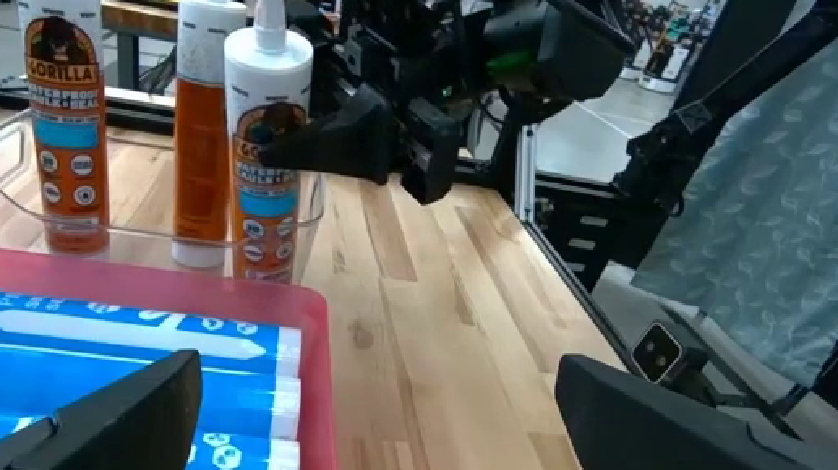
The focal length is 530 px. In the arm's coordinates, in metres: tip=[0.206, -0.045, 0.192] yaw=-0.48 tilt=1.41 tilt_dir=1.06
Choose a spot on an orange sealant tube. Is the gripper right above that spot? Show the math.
Orange sealant tube: pixel (72, 81)
Where the gripper would land: below the image
Error right in the image ≈ -0.197 m
Error up in the image ≈ 0.293 m
Image right, in the arm's axes = (cos(yaw), sin(yaw)) = (cos(-0.48), sin(-0.48)) = (0.887, -0.462)
Image up, in the arm's axes = (-sin(yaw), cos(yaw)) = (0.462, 0.887)
Move = error right · image right + error up · image up = -0.197 · (0.887, -0.462) + 0.293 · (0.462, 0.887) = (-0.039, 0.351) m
New position = tip + move = (0.206, -0.045) + (-0.039, 0.351) = (0.167, 0.306) m
Length of the move = √((-0.039)² + 0.351²) = 0.353 m
Lined up (within 0.02 m)? 0.353 ≥ 0.02, so no
